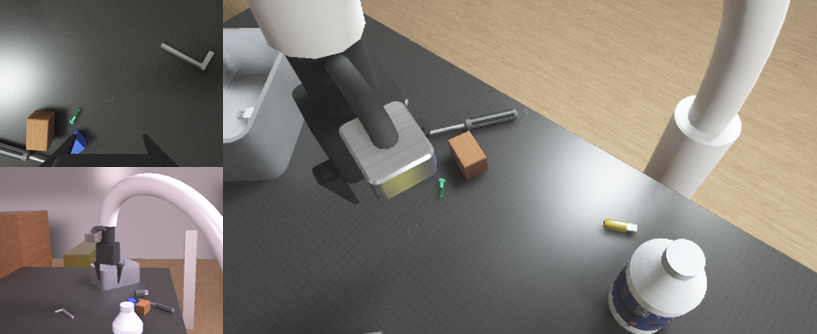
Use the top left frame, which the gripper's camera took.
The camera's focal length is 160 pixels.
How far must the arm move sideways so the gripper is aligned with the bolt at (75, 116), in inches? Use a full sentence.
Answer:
The left-right offset of the bolt at (75, 116) with respect to the end effector is 2.2 inches to the left.
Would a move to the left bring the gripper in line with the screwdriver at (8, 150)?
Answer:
Yes
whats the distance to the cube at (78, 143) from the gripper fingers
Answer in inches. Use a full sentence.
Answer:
Distance from the claw tips to the cube at (78, 143) is estimated at 4.4 inches.
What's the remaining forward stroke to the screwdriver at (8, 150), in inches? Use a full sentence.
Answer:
Moving straight along its axis, the tool tip reaches the level of the screwdriver at (8, 150) after 3.5 inches.
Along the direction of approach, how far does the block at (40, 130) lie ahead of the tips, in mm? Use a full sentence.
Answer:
Looking down the gripper's axis, the fingertips are behind the block at (40, 130) by 71 millimeters.
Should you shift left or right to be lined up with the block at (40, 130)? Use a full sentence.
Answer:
With respect to the fingers, the block at (40, 130) is located on the left.
